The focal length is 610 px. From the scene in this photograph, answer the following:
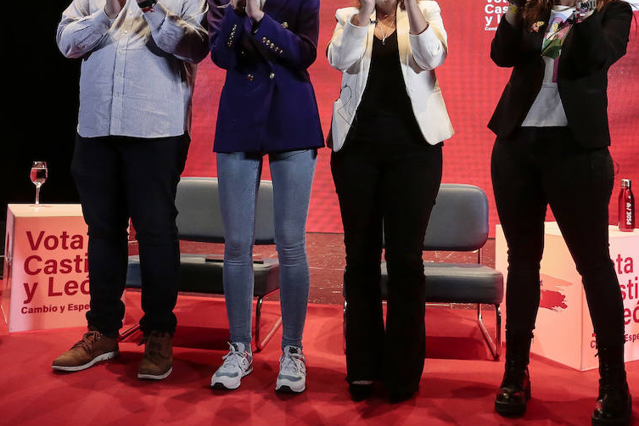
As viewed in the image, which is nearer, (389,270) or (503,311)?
(389,270)

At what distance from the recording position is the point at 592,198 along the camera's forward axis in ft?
5.94

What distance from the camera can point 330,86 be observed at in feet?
20.3

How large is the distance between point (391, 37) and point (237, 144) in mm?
639

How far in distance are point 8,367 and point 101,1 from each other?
1.43m

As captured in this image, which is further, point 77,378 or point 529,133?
point 77,378

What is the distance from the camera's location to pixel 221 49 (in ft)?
6.71

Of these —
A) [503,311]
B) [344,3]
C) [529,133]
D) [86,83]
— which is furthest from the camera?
[344,3]

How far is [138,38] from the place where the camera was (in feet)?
7.33

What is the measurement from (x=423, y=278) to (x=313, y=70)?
454 cm

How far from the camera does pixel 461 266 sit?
2.80m

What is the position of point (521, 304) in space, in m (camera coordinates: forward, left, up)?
(1.99, -0.65, -0.29)

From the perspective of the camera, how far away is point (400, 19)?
204 cm

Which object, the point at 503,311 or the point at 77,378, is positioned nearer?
the point at 77,378

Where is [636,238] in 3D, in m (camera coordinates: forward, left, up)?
(2.60, -1.36, -0.11)

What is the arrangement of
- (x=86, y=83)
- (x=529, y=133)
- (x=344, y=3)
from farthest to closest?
(x=344, y=3), (x=86, y=83), (x=529, y=133)

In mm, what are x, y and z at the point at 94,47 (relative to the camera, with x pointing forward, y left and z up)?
(2245, 826, 613)

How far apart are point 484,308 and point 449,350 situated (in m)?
1.03

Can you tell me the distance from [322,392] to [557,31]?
1443 mm

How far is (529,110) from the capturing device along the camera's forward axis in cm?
190

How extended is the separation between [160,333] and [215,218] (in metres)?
1.00

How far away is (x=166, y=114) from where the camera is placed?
2.21 metres

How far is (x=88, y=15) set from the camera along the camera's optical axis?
2.28 m
